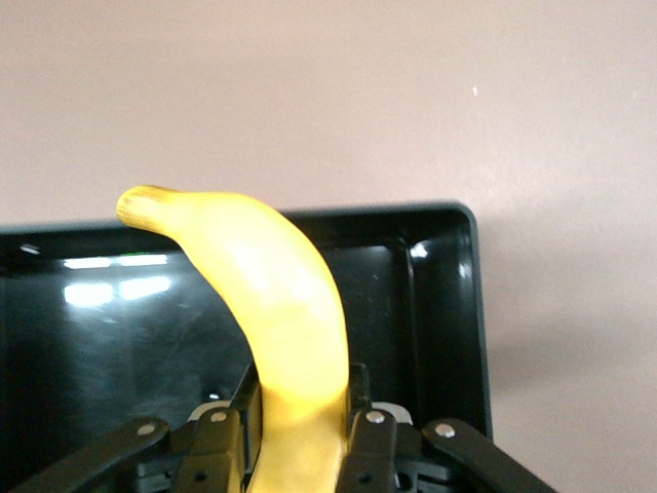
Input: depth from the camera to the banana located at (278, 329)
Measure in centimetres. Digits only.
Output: 13.5
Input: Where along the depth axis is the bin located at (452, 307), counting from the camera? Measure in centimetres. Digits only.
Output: 25.1
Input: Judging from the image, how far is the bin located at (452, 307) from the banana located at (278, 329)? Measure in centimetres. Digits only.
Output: 14.9
